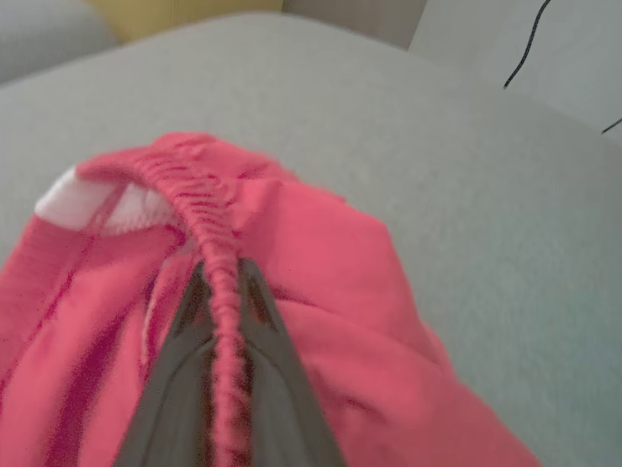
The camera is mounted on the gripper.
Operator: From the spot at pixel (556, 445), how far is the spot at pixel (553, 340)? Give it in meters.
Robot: about 0.059 m
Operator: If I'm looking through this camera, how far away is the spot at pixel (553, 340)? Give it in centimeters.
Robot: about 23.5 cm
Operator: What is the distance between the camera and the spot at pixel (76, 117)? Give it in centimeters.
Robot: about 26.5 cm
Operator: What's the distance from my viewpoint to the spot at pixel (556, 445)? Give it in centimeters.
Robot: about 19.3 cm
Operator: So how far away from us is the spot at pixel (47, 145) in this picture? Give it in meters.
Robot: about 0.235 m
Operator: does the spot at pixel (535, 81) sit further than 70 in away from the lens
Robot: no
